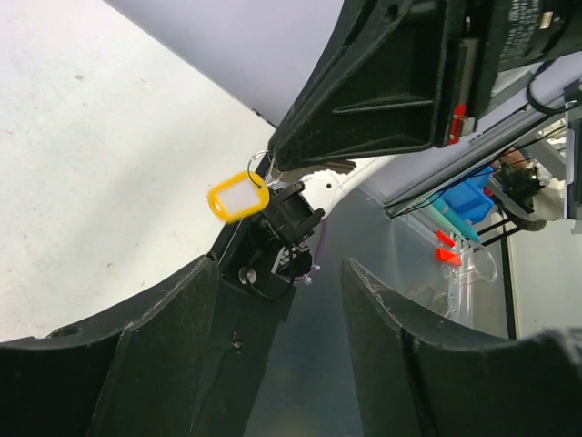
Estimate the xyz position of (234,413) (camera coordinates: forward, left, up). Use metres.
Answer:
(0.474, 0.073, -0.255)

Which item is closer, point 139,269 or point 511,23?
point 511,23

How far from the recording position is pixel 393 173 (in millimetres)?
783

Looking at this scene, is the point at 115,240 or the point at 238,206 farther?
the point at 115,240

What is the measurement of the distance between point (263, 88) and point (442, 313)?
0.617m

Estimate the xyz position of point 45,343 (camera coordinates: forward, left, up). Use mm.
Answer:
(64, 44, -22)

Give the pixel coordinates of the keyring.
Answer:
(238, 198)

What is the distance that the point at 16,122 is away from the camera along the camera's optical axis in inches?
19.07

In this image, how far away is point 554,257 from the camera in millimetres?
2359

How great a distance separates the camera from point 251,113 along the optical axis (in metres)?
0.733

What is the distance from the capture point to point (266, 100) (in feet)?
2.495

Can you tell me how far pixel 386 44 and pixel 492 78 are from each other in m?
0.053

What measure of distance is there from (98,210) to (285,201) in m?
0.259

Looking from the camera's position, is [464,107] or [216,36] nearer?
[464,107]

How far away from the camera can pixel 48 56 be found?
549 millimetres

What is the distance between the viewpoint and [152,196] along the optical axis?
54.4cm

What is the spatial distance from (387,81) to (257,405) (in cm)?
47.0

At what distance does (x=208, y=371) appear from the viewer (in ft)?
1.576
